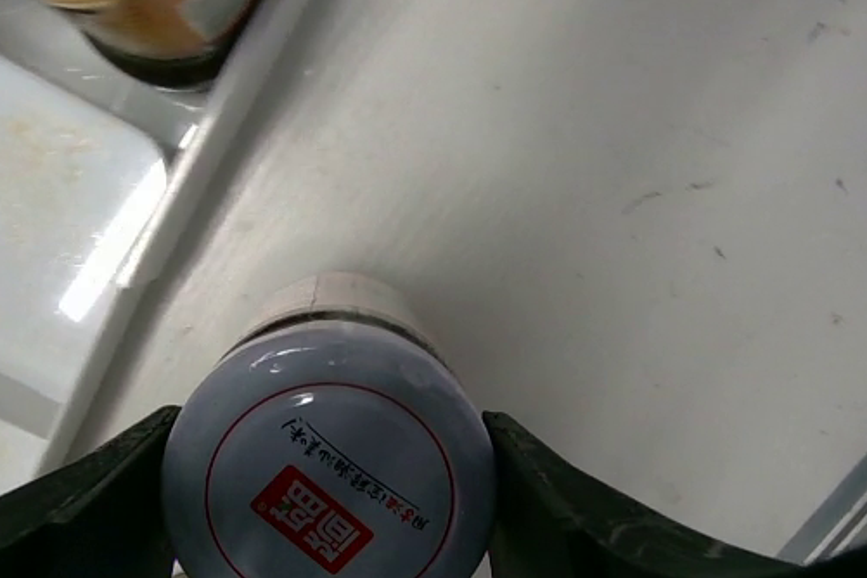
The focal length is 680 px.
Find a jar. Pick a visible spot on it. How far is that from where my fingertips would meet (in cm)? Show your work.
Where the fingertips would meet: pixel (334, 425), depth ≈ 14.9 cm
Jar: pixel (327, 473), depth ≈ 11.7 cm
Forward = object depth − fingertip depth = 11.7 − 14.9 = -3.2 cm
Right of the fingertips ≈ 0.0 cm
Down from the fingertips ≈ 0.5 cm
Distance = √(forward² + right² + down²) = √((-3.2)² + 0.0² + 0.5²) = 3.2 cm
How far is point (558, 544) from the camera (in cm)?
8.6
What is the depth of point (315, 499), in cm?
11.8
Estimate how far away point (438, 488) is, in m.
0.117
